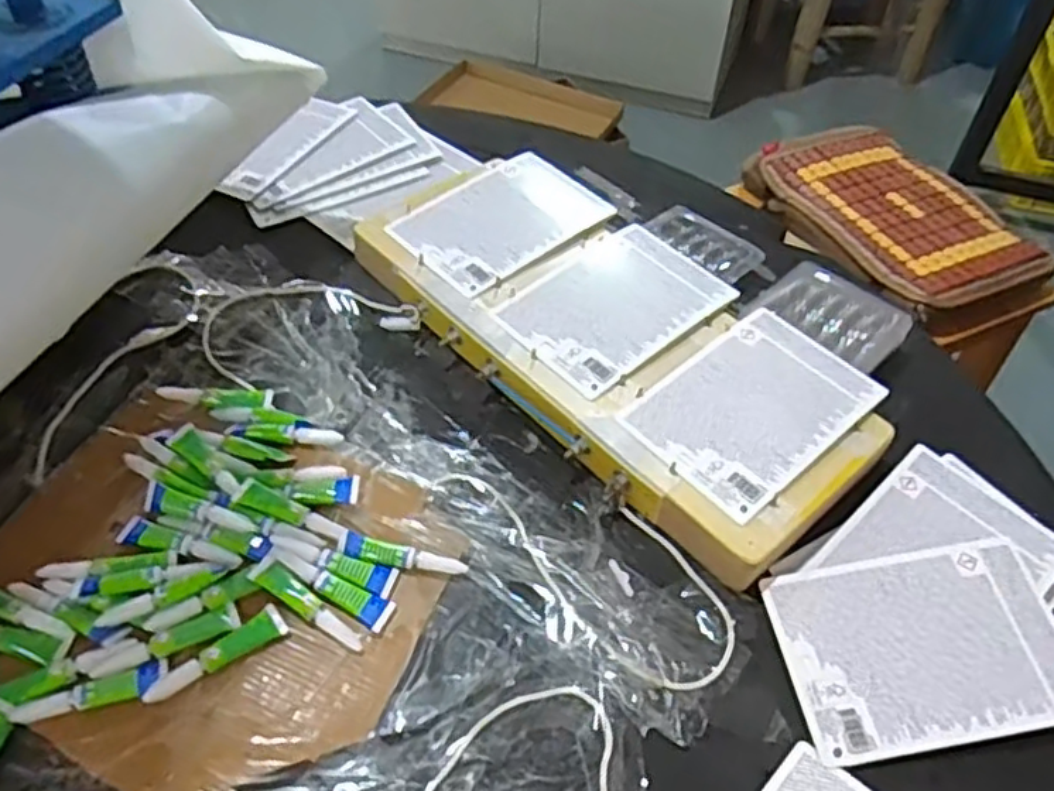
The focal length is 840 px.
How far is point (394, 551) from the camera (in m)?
0.532
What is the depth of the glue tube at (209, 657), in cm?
48.5
